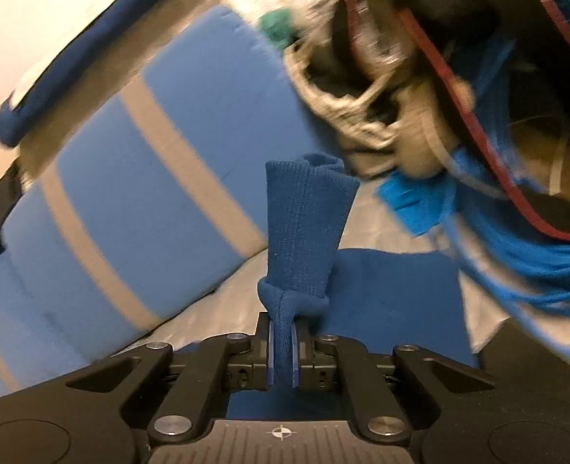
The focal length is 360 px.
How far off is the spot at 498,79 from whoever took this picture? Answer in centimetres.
27.8 cm

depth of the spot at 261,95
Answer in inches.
18.1 in

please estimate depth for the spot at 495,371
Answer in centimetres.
20.3 cm

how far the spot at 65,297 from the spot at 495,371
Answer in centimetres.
61.8 cm

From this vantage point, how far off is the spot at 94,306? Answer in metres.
0.538 m

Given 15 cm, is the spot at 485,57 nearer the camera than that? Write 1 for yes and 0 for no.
0

